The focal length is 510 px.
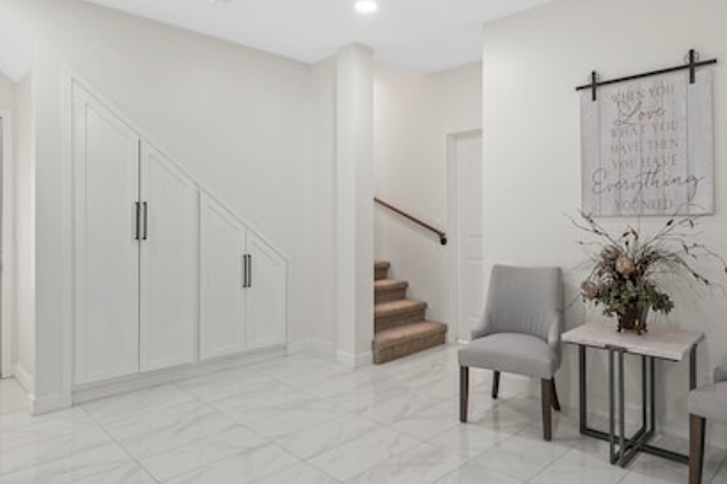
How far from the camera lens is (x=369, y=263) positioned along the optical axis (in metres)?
4.50

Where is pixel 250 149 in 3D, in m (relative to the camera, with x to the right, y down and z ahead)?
(-0.96, -0.80, 4.40)

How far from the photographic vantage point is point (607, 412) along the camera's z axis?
325 centimetres

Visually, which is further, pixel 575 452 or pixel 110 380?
pixel 110 380

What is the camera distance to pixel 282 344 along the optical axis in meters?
4.68

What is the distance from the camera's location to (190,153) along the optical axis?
4034 millimetres

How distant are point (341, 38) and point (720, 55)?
2638mm

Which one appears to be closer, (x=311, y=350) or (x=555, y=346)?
(x=555, y=346)

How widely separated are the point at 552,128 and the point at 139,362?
132 inches

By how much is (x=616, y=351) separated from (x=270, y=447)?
1951 mm

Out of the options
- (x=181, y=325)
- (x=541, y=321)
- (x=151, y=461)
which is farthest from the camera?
(x=181, y=325)

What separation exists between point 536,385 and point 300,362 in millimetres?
1977

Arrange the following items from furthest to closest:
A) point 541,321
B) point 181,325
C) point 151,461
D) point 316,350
point 316,350, point 181,325, point 541,321, point 151,461

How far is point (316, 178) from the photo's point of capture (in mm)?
4785

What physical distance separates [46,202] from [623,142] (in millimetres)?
3657

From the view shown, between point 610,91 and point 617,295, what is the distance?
4.16ft

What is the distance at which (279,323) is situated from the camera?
183 inches

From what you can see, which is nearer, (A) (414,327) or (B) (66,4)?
(B) (66,4)

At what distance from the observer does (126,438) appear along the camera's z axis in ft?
10.0

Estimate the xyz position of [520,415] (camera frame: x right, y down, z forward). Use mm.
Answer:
(1002, 1098, 3328)

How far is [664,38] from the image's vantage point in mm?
2882

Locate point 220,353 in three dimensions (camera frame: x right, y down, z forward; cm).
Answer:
(-115, 89, 426)

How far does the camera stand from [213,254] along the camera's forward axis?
419cm
